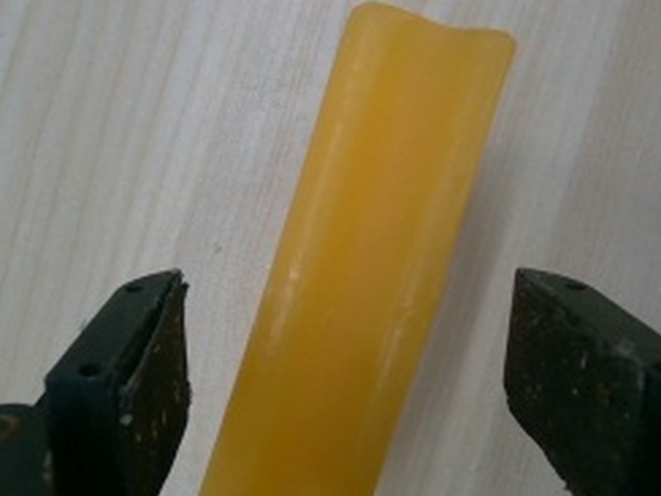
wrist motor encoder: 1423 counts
Given the spot at pixel (532, 261) and the spot at pixel (578, 323), return the one closer to the camera. spot at pixel (578, 323)
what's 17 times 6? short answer 102
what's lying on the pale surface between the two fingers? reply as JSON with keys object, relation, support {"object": "long yellow-orange strip", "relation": "on", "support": "pale surface"}
How do the spot at pixel (312, 326) and the spot at pixel (96, 142) compare, which is closer to the camera? spot at pixel (312, 326)
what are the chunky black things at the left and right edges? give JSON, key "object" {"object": "gripper fingers"}
From where the camera stands, is the spot at (364, 280) or the spot at pixel (107, 386) closer? spot at pixel (107, 386)
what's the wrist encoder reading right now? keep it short 1423 counts
Could you estimate how far the spot at pixel (516, 443) is from the camera in cm? Round it. 16
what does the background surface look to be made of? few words light wood, or wood-look laminate
